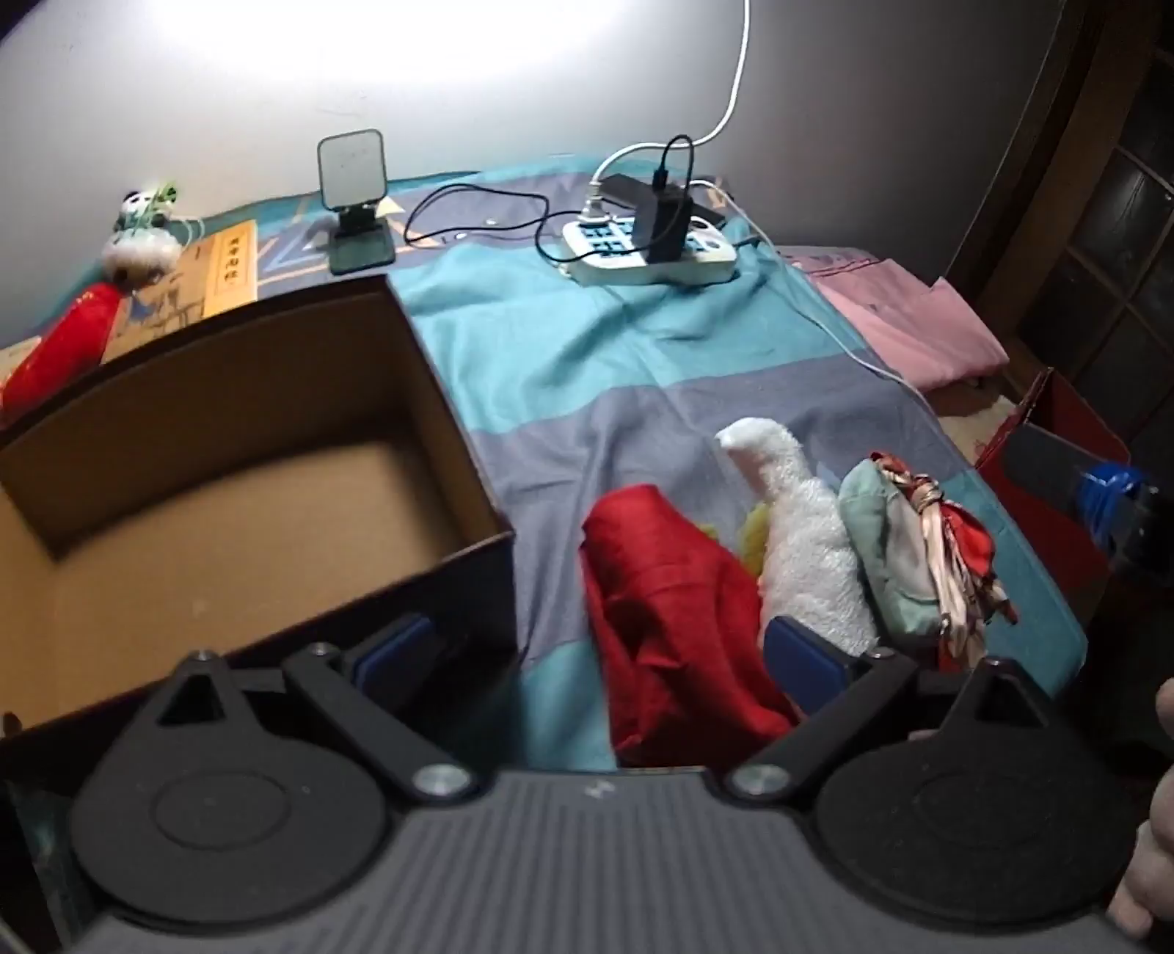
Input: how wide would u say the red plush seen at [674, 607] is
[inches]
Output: 3.1in
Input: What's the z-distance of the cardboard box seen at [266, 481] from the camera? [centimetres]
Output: 31.8cm
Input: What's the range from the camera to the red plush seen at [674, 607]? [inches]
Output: 9.2in
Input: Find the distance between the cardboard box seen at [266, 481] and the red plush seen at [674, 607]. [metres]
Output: 0.278m
